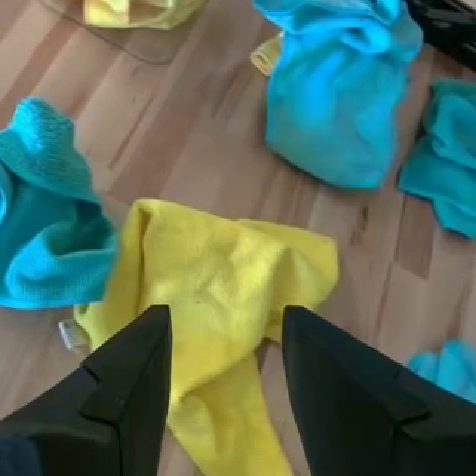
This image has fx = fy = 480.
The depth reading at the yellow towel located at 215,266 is 34.5 cm.
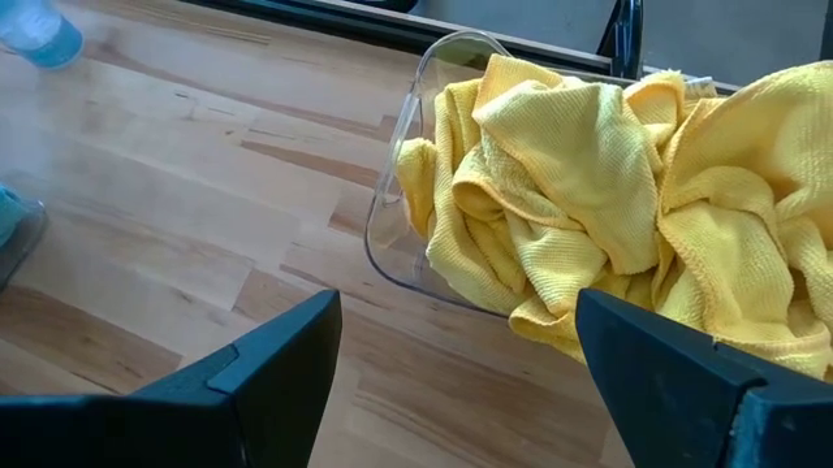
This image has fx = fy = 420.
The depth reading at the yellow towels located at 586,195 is 22.3 cm.
